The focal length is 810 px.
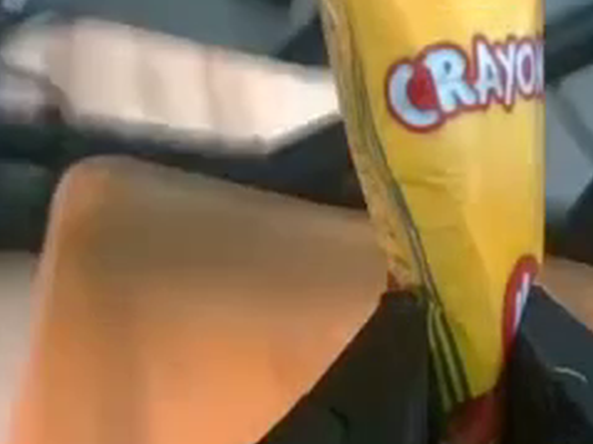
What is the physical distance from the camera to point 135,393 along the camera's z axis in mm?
303

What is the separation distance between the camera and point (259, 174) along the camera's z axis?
318 mm

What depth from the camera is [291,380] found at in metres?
0.328

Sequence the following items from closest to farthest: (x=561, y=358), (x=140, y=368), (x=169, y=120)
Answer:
(x=561, y=358) < (x=140, y=368) < (x=169, y=120)

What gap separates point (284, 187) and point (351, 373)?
24.2 cm

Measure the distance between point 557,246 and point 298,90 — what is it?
18.4cm

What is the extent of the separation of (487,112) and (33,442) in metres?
0.231

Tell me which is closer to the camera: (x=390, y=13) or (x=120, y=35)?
(x=390, y=13)

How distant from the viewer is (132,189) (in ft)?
0.958

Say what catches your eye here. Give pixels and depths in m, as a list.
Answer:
- yellow crayon box (437, 100): 0.088 m

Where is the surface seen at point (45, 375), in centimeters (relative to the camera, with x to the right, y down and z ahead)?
(-8.6, 5.3, 29.5)

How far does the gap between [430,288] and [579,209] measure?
0.332 meters

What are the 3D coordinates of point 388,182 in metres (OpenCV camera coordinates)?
(0.011, -0.005, 0.090)

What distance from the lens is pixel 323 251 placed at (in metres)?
0.335

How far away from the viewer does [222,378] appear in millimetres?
318

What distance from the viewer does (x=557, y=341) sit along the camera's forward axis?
85mm

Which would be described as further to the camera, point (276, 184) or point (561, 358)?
point (276, 184)

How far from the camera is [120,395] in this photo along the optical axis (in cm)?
30.0
